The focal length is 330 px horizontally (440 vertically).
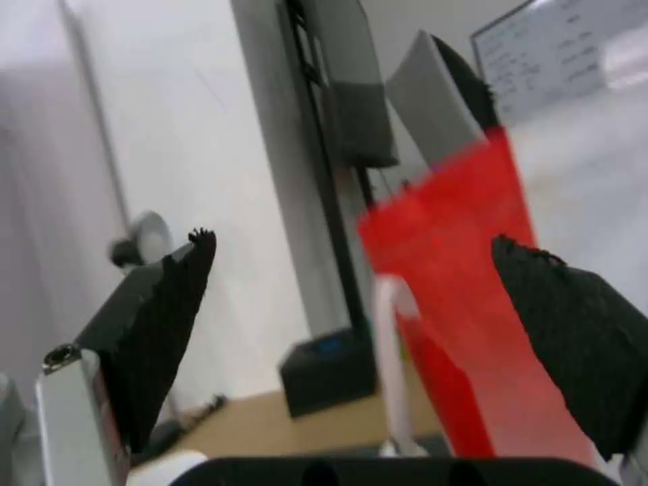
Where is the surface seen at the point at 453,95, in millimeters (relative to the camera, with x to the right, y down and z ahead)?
(585, -509, 1503)

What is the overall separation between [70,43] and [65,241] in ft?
1.590

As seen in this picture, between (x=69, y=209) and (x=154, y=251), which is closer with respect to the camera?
(x=154, y=251)

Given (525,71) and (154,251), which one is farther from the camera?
(525,71)

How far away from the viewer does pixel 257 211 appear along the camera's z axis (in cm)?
90.1

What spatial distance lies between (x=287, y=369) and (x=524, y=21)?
2.617m

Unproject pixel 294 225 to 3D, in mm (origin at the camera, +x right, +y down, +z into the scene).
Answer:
(-87, -38, 925)

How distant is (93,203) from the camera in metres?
1.067

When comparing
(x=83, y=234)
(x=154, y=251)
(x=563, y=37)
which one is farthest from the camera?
(x=563, y=37)

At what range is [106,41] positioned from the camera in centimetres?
103.1

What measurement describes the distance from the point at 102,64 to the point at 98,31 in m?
0.076

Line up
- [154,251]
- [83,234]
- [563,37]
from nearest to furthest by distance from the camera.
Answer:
[154,251] → [83,234] → [563,37]

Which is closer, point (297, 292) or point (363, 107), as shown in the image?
point (297, 292)

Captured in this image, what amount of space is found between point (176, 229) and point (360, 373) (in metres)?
0.667

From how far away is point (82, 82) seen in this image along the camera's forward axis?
3.415 feet

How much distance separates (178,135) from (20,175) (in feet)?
2.263

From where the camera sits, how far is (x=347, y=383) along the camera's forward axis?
69.0 cm

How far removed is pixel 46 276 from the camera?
117.7 centimetres

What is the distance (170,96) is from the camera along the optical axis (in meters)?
0.964

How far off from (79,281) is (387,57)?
2.510m

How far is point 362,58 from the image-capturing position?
4.255 ft

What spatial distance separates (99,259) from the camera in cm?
108.4

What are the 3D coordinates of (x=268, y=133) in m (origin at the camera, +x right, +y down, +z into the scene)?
(-0.154, -0.224, 0.896)
